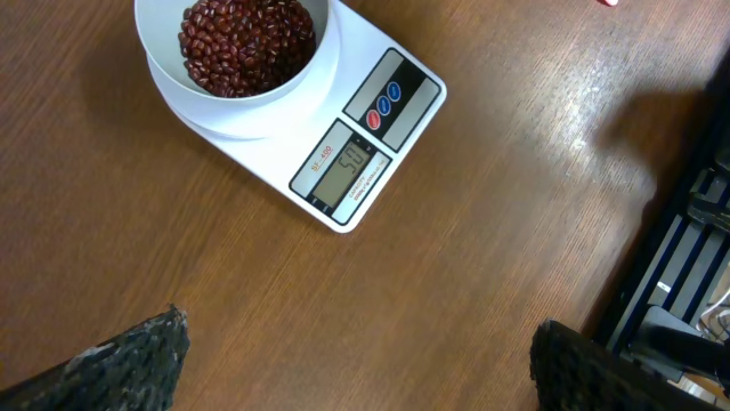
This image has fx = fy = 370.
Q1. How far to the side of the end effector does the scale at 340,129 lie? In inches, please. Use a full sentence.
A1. The lateral shift required before the jaws line up with the scale at 340,129 is 0.8 inches left.

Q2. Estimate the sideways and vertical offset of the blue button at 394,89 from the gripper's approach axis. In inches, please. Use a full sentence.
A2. In the end effector's frame, pointing the fingers straight at the blue button at 394,89 calls for a shift of 0.9 inches right and 1.0 inches up.

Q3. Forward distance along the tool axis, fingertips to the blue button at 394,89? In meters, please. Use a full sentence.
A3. For the fingertips to be even with the blue button at 394,89, the arm must advance 0.243 meters.

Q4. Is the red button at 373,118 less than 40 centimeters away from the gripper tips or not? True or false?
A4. true

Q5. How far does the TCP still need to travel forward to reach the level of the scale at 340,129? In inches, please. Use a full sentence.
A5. The fingertips would draw level with the scale at 340,129 after a forward move of 8.7 inches.

